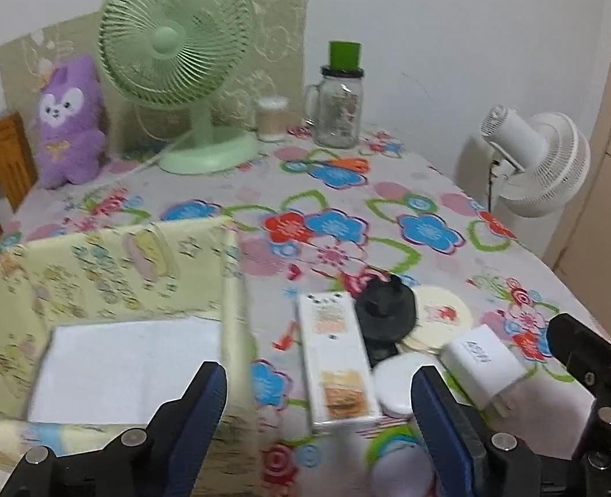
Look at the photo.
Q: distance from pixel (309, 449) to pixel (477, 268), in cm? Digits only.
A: 26.3
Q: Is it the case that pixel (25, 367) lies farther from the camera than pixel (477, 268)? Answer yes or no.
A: No.
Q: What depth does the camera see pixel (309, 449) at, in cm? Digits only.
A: 20.2
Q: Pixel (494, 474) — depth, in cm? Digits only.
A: 5.8
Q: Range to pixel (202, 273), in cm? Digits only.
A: 25.0
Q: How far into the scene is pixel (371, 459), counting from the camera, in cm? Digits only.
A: 19.6
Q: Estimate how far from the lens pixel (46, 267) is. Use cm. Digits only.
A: 22.5
